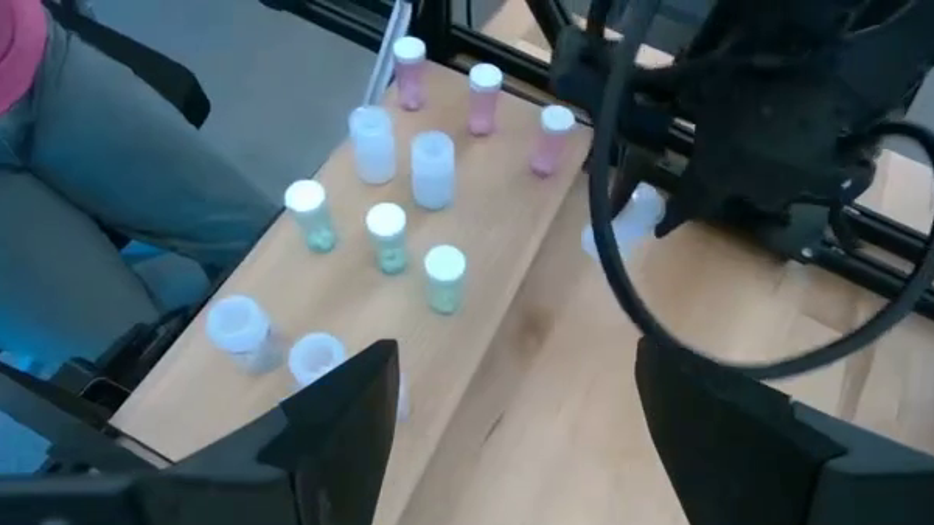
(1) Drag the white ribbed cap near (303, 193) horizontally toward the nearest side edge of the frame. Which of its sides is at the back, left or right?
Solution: right
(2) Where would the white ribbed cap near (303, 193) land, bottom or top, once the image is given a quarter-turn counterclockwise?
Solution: bottom
